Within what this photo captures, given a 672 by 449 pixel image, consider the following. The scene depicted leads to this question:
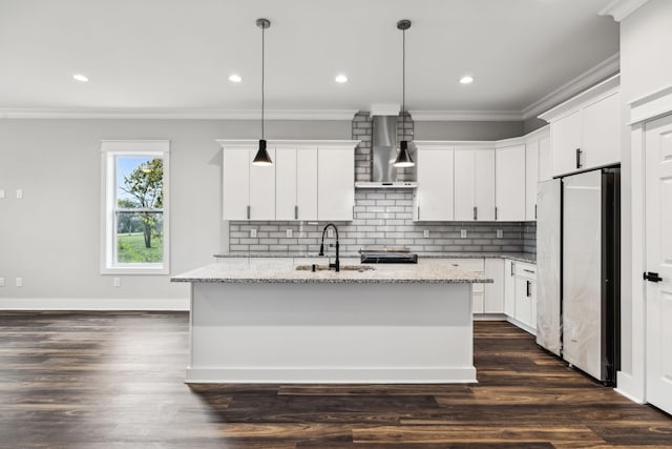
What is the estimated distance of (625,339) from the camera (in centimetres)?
288

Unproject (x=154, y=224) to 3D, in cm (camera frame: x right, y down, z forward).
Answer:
(-267, 0, 584)

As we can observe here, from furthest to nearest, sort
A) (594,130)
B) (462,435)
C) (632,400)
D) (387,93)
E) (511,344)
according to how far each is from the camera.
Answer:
(387,93), (511,344), (594,130), (632,400), (462,435)

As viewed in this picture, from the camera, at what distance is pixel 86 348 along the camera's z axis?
12.9 ft

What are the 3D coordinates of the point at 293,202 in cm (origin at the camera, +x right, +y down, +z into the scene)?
(-57, -30, 532)

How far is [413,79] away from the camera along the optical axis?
4445 mm

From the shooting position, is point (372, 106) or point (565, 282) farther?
point (372, 106)

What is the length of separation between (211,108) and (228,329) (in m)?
3.59

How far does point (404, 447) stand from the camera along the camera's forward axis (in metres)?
2.19

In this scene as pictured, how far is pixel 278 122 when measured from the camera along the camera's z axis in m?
5.65

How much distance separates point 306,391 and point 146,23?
3.20m

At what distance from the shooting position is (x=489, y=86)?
466 cm

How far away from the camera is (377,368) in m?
3.08

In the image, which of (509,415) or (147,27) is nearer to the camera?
(509,415)

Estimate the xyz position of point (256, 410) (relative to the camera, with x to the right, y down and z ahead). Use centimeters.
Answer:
(-52, 123, 262)

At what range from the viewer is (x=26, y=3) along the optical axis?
9.84ft

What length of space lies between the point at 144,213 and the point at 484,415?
520 cm

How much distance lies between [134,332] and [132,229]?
192 centimetres

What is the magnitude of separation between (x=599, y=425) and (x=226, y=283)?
2.65 m

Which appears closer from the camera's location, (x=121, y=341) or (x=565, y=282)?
(x=565, y=282)

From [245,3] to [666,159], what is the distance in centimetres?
309

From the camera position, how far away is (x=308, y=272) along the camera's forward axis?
307 cm

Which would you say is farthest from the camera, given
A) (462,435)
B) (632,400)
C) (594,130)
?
(594,130)
